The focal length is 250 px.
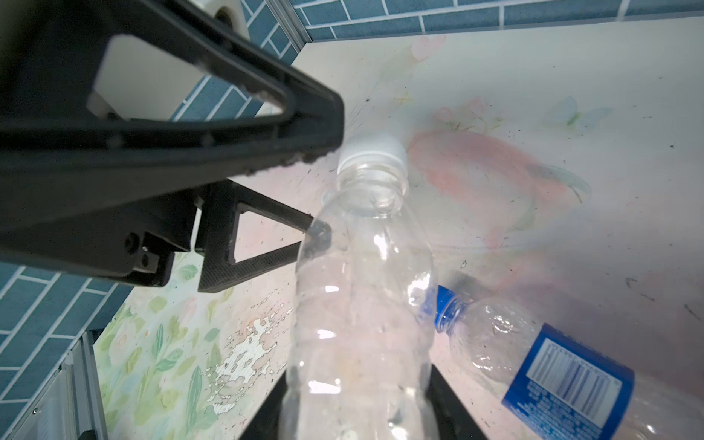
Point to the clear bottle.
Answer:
(365,309)

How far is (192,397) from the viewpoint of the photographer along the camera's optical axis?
0.309 metres

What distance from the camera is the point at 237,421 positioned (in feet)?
0.873

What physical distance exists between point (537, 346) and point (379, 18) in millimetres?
520

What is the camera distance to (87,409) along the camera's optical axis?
394 mm

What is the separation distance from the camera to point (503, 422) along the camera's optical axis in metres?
0.170

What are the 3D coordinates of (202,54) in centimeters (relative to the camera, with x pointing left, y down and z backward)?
(3.7, -3.8, -6.5)

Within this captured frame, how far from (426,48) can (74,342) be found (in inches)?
31.60

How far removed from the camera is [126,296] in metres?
0.531

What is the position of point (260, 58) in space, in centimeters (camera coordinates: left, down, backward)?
(2.3, -3.8, -6.6)

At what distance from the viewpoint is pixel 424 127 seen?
0.320m

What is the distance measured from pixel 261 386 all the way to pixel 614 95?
0.438 meters

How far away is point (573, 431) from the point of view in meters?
0.119

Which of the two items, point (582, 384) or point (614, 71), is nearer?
point (582, 384)

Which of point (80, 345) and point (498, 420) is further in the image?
point (80, 345)

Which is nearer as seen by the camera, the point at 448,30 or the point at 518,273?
the point at 518,273

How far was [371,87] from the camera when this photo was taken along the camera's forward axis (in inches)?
15.92

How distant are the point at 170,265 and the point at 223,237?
29 mm
